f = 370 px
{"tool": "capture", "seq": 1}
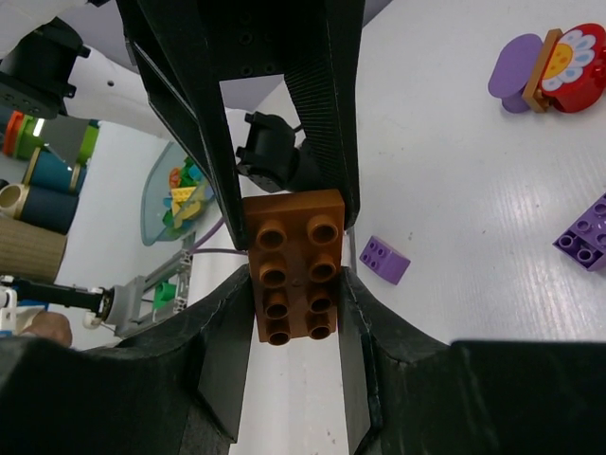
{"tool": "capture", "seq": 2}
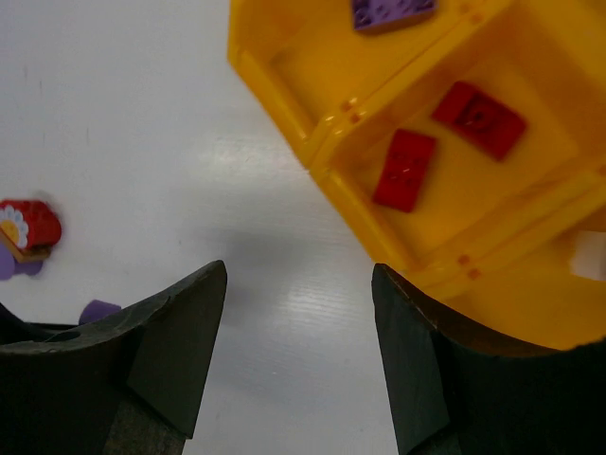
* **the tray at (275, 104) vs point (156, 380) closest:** Point (156, 380)
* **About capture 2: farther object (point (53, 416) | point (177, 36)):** Point (177, 36)
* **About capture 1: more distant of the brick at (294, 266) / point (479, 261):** Point (479, 261)
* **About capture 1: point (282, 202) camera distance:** 118 mm
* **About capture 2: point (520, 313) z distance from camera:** 282 mm
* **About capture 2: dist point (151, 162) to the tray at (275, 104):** 160 mm
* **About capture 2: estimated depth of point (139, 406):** 79 mm
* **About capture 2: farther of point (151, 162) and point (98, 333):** Point (151, 162)
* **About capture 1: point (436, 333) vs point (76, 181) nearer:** Point (436, 333)
